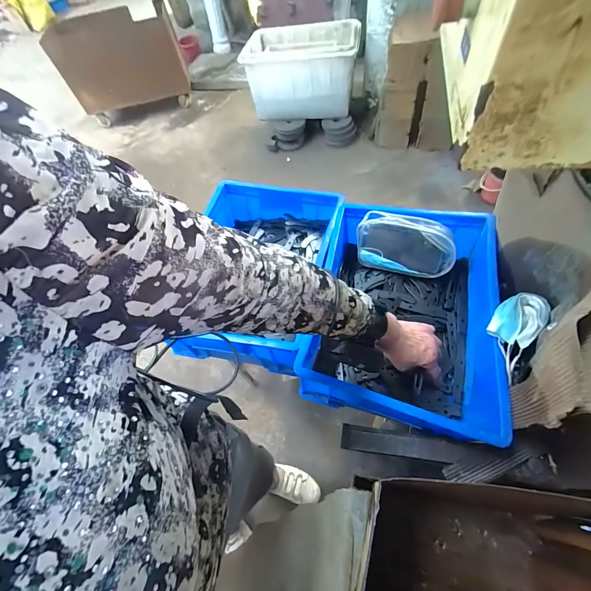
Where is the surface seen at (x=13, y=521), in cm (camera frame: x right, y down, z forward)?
(-11.0, 8.8, 11.5)

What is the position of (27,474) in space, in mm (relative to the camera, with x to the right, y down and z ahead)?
(-106, 71, 118)

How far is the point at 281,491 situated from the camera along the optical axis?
989 millimetres

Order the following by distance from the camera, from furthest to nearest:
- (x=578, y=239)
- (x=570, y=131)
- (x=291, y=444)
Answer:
1. (x=291, y=444)
2. (x=578, y=239)
3. (x=570, y=131)

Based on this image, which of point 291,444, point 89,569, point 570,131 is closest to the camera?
point 89,569

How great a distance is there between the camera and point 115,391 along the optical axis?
0.16 m

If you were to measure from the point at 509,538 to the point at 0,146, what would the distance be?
24.86 inches

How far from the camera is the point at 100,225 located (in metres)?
0.14

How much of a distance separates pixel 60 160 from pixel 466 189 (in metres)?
2.02

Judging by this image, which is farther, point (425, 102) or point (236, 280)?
point (425, 102)

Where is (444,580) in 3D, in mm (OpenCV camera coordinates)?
(206, 392, 390)

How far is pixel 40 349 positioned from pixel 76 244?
0.05m

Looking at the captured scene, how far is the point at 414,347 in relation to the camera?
452mm

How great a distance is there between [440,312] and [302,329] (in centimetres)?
38.4

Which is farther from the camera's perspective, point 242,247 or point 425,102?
point 425,102

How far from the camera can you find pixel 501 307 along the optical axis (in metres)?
0.43

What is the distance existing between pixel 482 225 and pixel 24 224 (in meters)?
0.67

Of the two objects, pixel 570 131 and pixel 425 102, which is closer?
pixel 570 131

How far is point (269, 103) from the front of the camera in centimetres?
204.3

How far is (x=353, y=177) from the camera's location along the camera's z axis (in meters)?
2.03

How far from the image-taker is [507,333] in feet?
1.38

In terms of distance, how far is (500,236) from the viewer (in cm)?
51.8

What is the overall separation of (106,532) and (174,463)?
5.3 centimetres
